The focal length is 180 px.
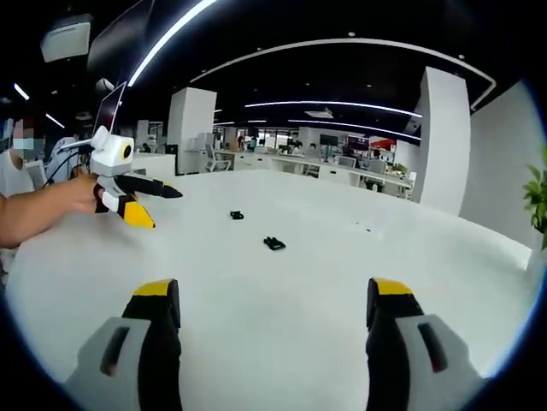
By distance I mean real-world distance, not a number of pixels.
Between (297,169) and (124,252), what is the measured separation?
3136 mm

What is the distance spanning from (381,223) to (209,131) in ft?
16.862

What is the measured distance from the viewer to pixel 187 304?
0.132m

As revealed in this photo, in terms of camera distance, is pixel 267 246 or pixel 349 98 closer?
pixel 267 246

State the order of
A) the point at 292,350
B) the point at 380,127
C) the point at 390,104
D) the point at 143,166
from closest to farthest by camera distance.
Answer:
1. the point at 292,350
2. the point at 143,166
3. the point at 390,104
4. the point at 380,127

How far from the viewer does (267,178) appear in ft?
2.554

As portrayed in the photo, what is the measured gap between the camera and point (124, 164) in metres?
0.232

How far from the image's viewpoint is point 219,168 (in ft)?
10.573

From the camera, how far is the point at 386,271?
198mm

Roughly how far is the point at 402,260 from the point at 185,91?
5.326 meters

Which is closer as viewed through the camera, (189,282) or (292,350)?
(292,350)

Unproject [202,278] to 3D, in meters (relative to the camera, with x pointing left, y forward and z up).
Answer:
(0.074, 0.168, -0.076)

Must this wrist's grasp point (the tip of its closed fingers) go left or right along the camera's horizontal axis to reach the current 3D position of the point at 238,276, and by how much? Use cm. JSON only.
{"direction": "left", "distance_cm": 4.9}

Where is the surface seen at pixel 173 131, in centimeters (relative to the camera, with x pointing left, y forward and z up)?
(280.3, 423.3, 208.6)

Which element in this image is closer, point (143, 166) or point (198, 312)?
point (198, 312)

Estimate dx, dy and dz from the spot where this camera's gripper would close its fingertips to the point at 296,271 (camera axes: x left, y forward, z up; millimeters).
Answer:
(-15, 70, -20)

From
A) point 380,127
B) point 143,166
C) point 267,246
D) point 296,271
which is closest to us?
point 296,271

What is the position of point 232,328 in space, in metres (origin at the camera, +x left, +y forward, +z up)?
(0.032, 0.117, -0.097)

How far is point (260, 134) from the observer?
16.252 ft

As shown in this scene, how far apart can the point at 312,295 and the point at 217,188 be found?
1.452ft

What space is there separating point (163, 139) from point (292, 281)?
608.6 centimetres

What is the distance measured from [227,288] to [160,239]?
5.45 inches

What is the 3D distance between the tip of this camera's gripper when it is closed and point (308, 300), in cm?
5.1

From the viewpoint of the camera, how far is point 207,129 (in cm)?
450.3

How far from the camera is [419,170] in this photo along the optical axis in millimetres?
1759

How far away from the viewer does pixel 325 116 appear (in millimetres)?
4555

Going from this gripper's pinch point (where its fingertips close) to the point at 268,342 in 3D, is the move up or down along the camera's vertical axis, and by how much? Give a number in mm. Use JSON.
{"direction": "down", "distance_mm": 47}
